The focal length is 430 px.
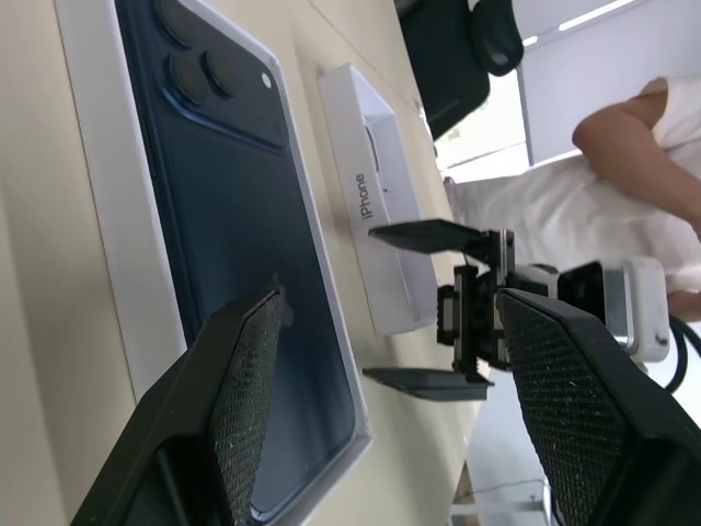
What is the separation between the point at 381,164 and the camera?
15.04 inches

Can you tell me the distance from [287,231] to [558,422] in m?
0.13

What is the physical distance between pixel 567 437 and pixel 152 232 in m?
0.10

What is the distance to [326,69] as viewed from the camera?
339 millimetres

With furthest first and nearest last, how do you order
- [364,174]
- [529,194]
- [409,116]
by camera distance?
[529,194], [409,116], [364,174]

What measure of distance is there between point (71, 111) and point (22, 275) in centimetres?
5.4

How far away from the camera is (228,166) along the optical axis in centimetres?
15.0

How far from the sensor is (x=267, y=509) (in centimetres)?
12.1

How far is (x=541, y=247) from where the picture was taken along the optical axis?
0.82m

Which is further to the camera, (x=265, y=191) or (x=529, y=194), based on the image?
(x=529, y=194)

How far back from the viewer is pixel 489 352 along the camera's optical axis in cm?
24.0

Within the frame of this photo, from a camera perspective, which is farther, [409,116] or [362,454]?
[409,116]

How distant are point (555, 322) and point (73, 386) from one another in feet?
0.36

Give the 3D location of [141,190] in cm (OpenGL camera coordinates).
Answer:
(-5.6, 2.0, -11.5)

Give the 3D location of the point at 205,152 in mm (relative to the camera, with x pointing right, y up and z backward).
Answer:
(-47, 36, -139)

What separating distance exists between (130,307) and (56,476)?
0.04m

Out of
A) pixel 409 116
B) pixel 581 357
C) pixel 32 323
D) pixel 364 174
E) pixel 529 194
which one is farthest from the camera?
pixel 529 194

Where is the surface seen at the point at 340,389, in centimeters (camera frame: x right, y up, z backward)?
(-0.5, -5.3, -18.2)

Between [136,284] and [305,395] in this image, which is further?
[305,395]

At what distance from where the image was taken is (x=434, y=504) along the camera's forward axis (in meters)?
0.30

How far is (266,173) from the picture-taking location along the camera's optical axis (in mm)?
174

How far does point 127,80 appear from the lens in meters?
0.12

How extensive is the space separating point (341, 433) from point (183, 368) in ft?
0.39
